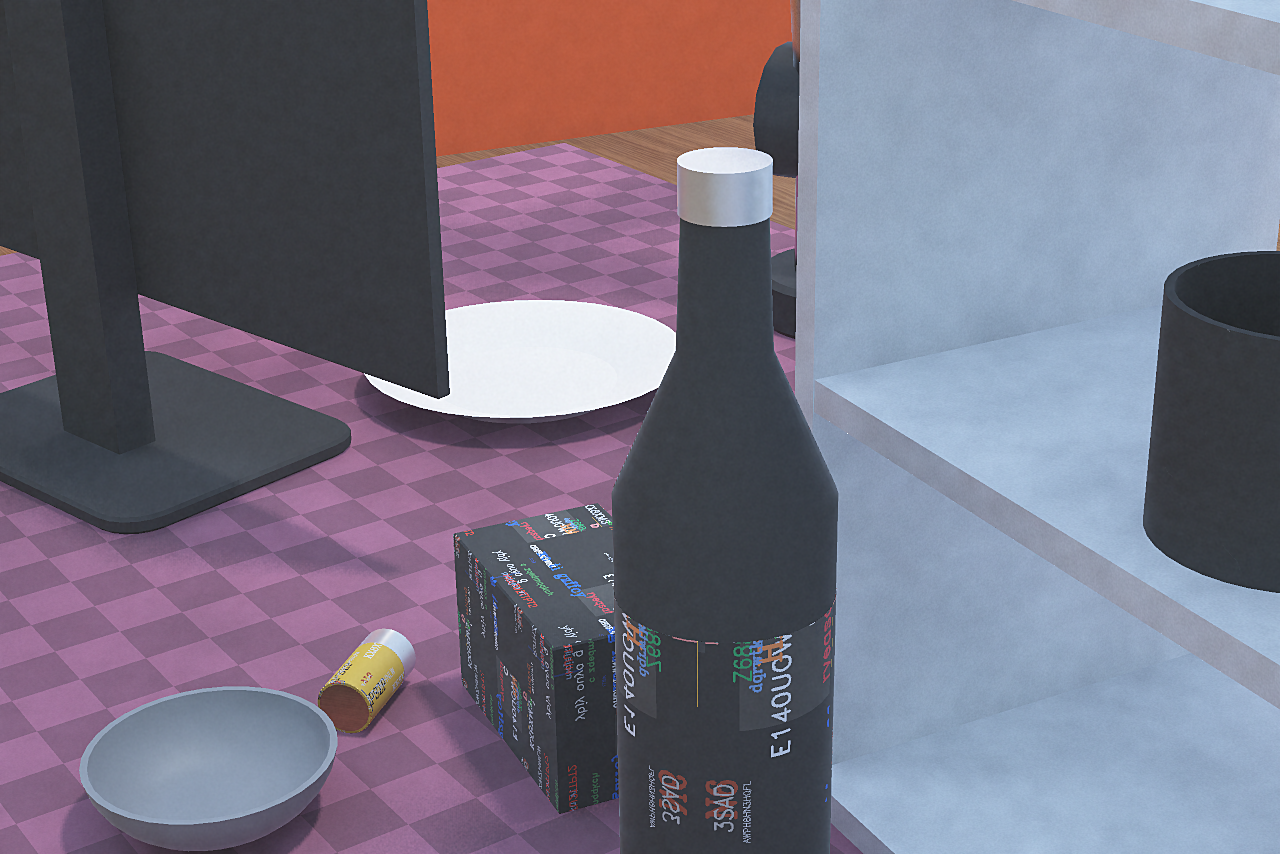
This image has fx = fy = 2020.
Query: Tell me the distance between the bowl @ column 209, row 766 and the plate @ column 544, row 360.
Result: 48.6 centimeters
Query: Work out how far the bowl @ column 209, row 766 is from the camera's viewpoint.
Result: 86.0 centimeters
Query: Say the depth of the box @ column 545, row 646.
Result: 80.7 centimeters
